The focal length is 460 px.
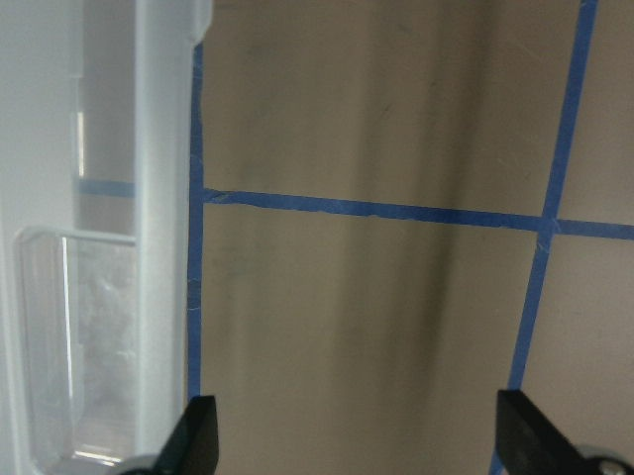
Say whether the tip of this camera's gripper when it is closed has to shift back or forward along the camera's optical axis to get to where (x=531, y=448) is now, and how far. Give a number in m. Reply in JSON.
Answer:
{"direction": "back", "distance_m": 0.040}

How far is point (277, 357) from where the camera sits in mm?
345

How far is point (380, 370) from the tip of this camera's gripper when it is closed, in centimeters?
19.1

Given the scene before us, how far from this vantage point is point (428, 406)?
34.9 centimetres

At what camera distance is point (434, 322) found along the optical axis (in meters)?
0.332

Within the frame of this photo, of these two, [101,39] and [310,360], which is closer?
[101,39]

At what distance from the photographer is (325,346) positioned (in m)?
0.341

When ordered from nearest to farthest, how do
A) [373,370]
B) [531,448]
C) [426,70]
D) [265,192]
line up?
[531,448], [426,70], [265,192], [373,370]

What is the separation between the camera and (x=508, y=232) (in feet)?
1.027

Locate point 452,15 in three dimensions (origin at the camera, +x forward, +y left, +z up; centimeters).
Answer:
(28.2, -8.1, 13.6)

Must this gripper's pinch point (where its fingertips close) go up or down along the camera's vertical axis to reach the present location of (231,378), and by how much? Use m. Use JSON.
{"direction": "down", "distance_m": 0.050}

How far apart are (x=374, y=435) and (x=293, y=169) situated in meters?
0.214

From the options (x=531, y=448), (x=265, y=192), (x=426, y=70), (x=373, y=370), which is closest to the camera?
(x=531, y=448)

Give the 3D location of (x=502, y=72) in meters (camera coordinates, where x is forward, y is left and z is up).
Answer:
(0.288, -0.115, 0.103)

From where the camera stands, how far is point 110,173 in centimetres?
31.6

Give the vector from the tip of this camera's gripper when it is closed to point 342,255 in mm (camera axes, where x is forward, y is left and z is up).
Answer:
(163, -4, 45)

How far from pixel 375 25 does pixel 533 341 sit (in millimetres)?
243

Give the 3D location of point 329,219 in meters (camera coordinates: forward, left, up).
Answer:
(0.317, -0.007, 0.013)

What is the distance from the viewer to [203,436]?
0.424 ft

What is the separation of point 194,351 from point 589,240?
29.1 centimetres

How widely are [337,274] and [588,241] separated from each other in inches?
6.77

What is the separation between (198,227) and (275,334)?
0.097 m

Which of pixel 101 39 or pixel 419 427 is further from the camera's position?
pixel 419 427

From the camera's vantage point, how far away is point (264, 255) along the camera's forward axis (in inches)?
12.81

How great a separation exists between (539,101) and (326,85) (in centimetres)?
13.5

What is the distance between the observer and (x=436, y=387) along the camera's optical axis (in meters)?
0.345

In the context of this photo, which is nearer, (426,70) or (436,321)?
(426,70)
